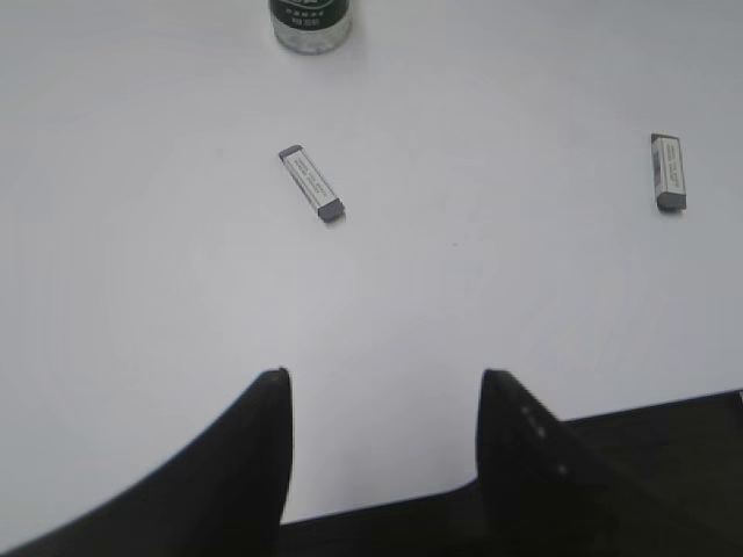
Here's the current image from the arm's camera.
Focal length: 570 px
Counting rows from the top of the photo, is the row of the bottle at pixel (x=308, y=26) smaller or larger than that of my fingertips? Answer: Smaller.
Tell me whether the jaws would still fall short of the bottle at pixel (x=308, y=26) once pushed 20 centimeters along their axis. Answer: Yes.
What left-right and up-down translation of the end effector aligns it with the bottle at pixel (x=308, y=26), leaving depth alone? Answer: 4.9 centimeters to the left and 8.0 centimeters up.
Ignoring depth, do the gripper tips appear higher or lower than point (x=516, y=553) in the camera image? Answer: Higher.
